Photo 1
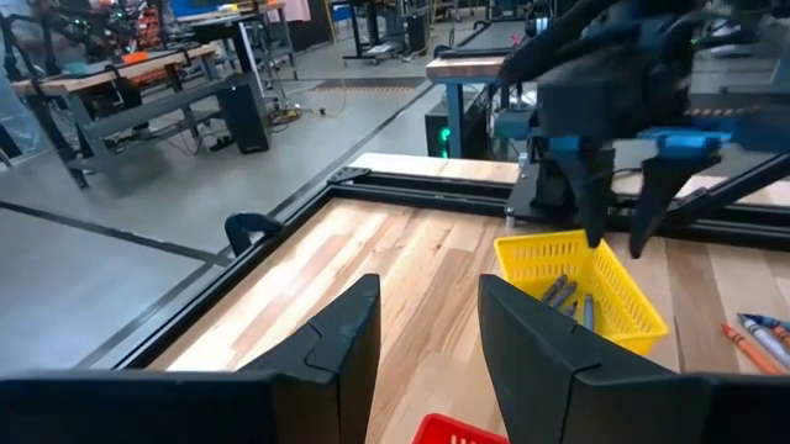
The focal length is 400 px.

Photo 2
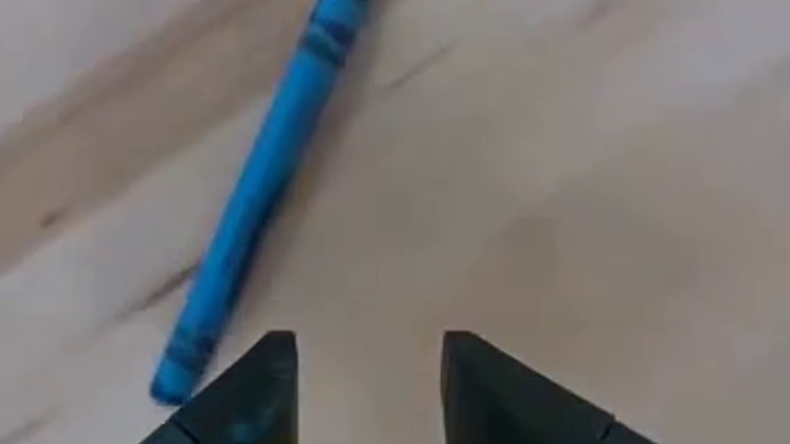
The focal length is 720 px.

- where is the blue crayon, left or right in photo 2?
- Left.
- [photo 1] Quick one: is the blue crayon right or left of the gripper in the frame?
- Right.
